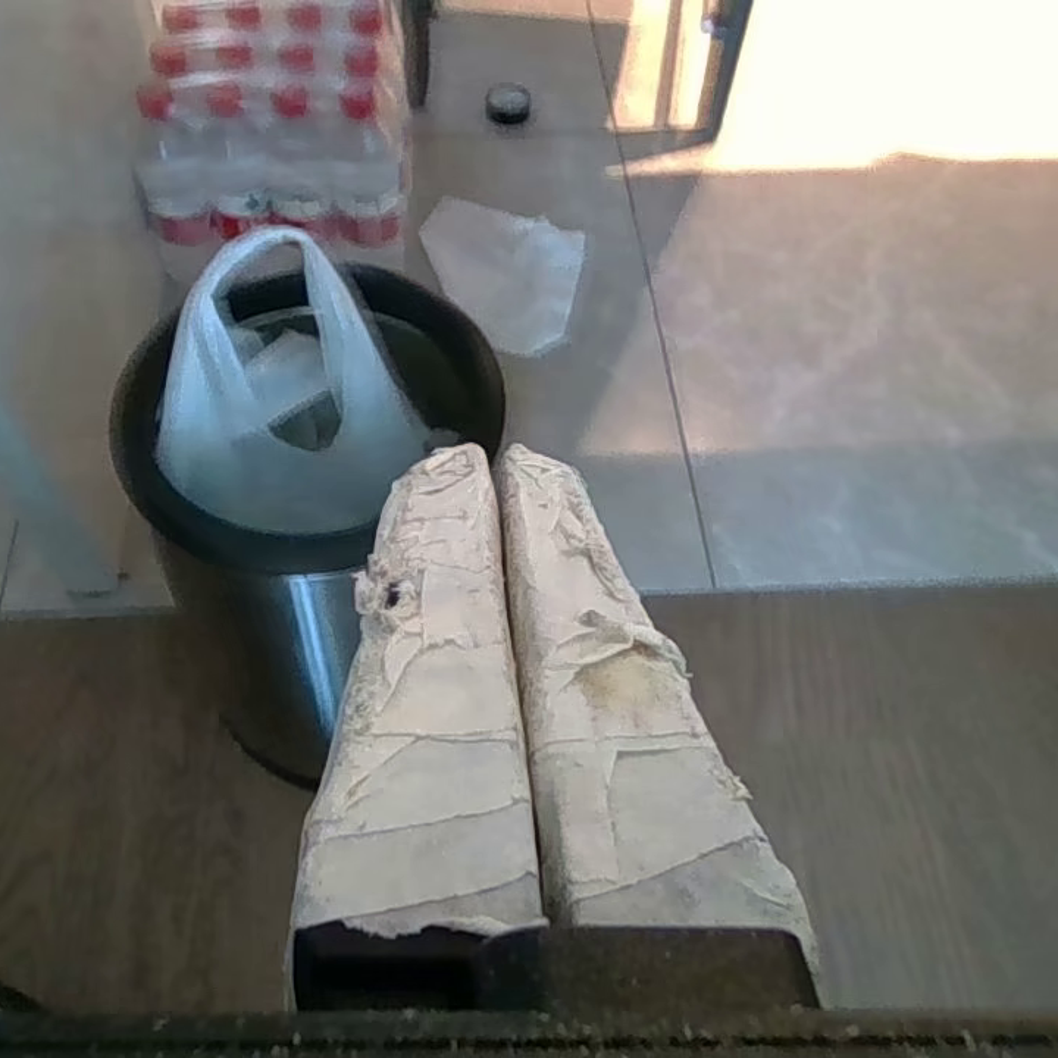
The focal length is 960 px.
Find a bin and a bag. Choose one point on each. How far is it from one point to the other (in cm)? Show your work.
Bin: pixel (260, 585), depth ≈ 46.3 cm
Bag: pixel (293, 438), depth ≈ 54.3 cm
Gap in the image plane ≈ 8.0 cm
Depth gap = 54.3 - 46.3 = 8.0 cm
Total distance = sqrt(gap in the image plane^2 + depth gap^2) = sqrt(8.0^2 + 8.0^2) = 11.3 cm
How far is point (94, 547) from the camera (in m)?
0.768
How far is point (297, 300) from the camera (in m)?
0.556
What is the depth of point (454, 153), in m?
1.120
